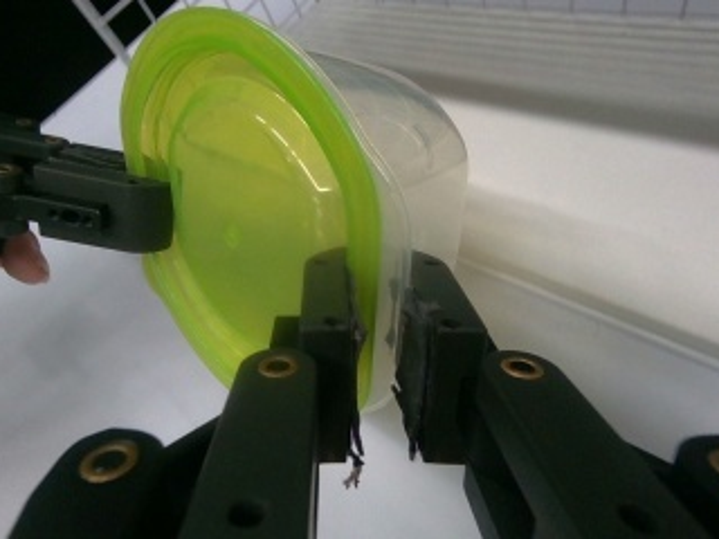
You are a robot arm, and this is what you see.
point 48,344 z-depth - 10.6 inches.
point 580,32 to point 124,225 straight line - 9.4 inches.
depth separation point 124,225 to point 580,32 - 4.1 inches.
depth of point 178,373 - 9.1 inches.
camera range to point 578,41 - 9.9 inches.
straight-line distance point 578,41 to point 48,344 - 13.0 inches.
